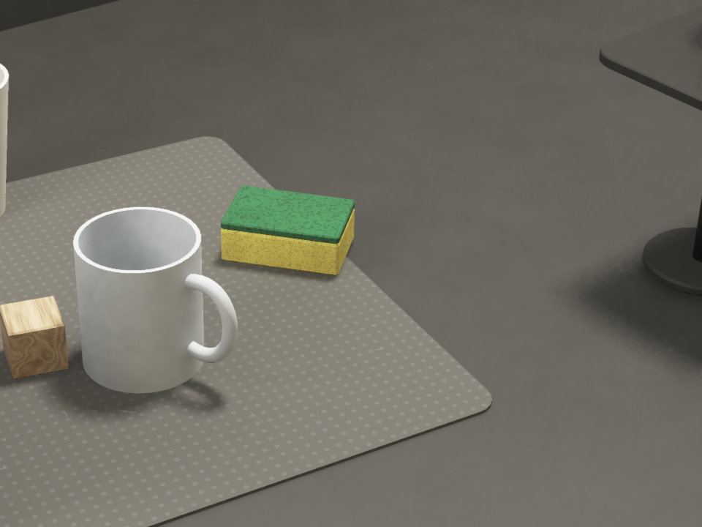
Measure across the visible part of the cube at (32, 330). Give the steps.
Actual size ~ 5.1 cm
Edges: (27, 300), (40, 373)
Size in pixels = sqrt((40 - 27)**2 + (373 - 300)**2) = 74 px
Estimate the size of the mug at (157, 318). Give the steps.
Actual size ~ 12.4 cm
Edges: (149, 207), (163, 390)
Size in pixels = sqrt((163 - 149)**2 + (390 - 207)**2) = 184 px
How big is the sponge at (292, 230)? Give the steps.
Actual size ~ 10.2 cm
Edges: (221, 221), (353, 238)
Size in pixels = sqrt((353 - 221)**2 + (238 - 221)**2) = 133 px
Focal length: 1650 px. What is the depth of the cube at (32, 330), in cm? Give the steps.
Distance from the camera = focal length * actual size / size in pixels = 1650 * 5.1 / 74 = 113.7 cm
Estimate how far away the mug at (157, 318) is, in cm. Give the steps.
Distance from the camera = focal length * actual size / size in pixels = 1650 * 12.4 / 184 = 111.2 cm
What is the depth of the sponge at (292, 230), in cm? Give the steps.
Distance from the camera = focal length * actual size / size in pixels = 1650 * 10.2 / 133 = 126.5 cm
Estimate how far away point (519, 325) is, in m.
1.18
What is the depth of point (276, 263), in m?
1.23
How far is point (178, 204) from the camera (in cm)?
131.1
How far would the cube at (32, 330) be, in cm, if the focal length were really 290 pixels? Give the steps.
Distance from the camera = focal length * actual size / size in pixels = 290 * 5.1 / 74 = 20.0 cm
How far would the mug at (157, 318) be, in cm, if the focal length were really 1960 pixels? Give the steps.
Distance from the camera = focal length * actual size / size in pixels = 1960 * 12.4 / 184 = 132.1 cm
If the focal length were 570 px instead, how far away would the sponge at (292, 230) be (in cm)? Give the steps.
Distance from the camera = focal length * actual size / size in pixels = 570 * 10.2 / 133 = 43.7 cm
